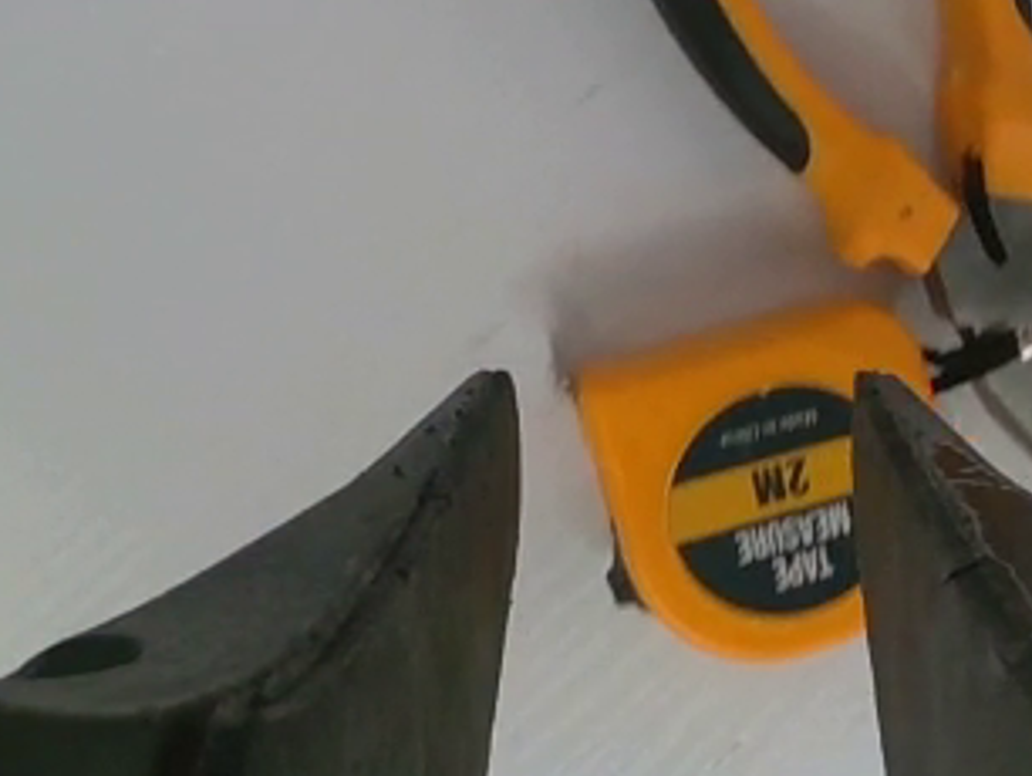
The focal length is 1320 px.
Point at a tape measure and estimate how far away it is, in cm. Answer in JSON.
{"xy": [716, 433], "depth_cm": 21.6}
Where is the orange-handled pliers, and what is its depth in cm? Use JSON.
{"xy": [979, 237], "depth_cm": 22.7}
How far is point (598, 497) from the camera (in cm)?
23.5
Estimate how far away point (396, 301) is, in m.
0.223
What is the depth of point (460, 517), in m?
0.110
